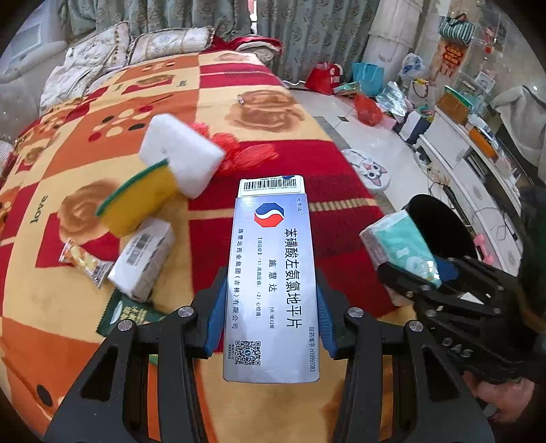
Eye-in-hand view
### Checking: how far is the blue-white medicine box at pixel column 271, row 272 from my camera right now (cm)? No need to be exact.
Roughly 11 centimeters.

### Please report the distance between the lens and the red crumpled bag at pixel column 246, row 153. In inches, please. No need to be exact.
Close to 9 inches.

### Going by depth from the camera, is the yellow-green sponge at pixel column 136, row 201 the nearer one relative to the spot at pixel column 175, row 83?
Yes

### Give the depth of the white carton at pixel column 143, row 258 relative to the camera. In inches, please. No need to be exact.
6 inches from the camera.

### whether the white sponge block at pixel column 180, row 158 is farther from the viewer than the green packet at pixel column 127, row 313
Yes

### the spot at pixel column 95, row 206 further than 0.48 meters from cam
No

